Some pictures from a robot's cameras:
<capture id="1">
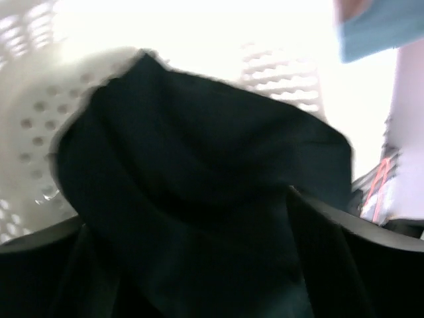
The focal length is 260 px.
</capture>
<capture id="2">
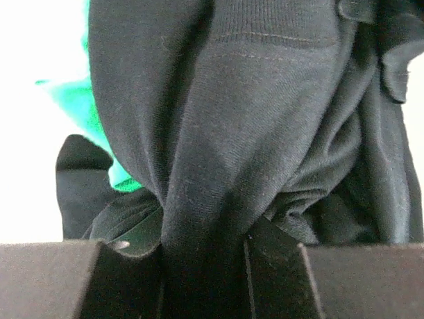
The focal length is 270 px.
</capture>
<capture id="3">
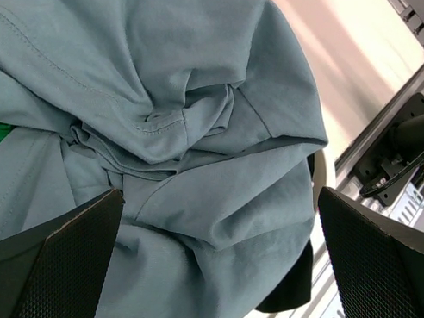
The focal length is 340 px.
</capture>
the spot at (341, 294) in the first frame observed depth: 9 cm.
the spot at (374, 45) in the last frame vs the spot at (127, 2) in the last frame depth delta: 29 cm.
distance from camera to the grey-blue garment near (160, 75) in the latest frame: 23 cm.
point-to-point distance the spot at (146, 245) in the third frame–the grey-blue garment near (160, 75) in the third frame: 11 cm.
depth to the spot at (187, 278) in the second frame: 9 cm.
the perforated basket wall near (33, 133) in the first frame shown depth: 16 cm.
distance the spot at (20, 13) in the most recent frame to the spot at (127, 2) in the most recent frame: 6 cm.
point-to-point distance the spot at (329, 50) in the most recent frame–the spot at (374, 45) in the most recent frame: 10 cm.
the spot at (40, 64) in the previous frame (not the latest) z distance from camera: 18 cm.
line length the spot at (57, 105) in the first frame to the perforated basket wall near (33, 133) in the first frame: 2 cm.
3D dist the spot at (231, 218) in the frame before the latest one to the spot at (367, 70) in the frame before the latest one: 11 cm.
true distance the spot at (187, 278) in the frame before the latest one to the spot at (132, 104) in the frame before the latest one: 7 cm.
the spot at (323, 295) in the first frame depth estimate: 10 cm.
